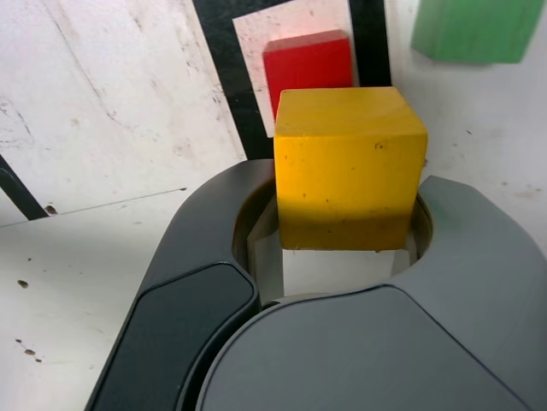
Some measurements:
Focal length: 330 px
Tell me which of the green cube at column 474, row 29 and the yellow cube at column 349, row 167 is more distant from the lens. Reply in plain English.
Of the green cube at column 474, row 29 and the yellow cube at column 349, row 167, the one with the larger depth is the green cube.
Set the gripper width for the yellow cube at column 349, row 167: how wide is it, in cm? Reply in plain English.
The yellow cube at column 349, row 167 has a width of 3.8 centimeters.
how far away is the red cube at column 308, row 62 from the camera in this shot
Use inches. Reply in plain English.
The distance between the lens and the red cube at column 308, row 62 is 6.1 inches.
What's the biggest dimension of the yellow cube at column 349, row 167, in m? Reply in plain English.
Taking its longest dimension, the yellow cube at column 349, row 167 measures about 0.054 meters.
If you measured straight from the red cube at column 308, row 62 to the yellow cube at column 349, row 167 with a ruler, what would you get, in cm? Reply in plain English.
The distance from the red cube at column 308, row 62 to the yellow cube at column 349, row 167 is 8.9 centimeters.
